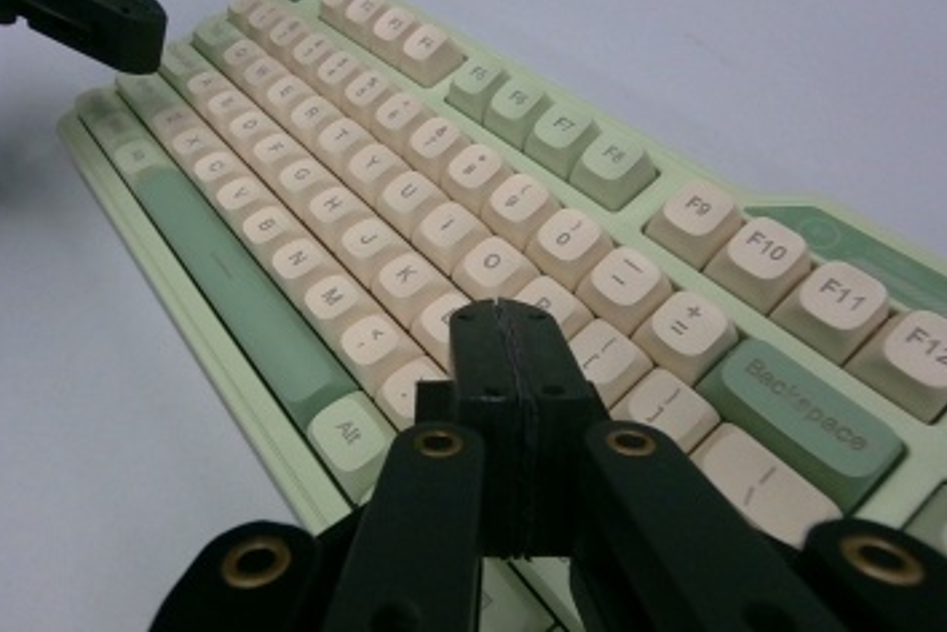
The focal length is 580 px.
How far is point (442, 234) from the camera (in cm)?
16.4
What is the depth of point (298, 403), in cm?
14.6
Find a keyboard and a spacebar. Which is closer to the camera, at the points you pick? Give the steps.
Keyboard: pixel (349, 178), depth ≈ 18.7 cm
Spacebar: pixel (306, 378), depth ≈ 14.9 cm
Depths: 14.9 < 18.7
Answer: spacebar
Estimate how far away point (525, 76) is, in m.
0.186
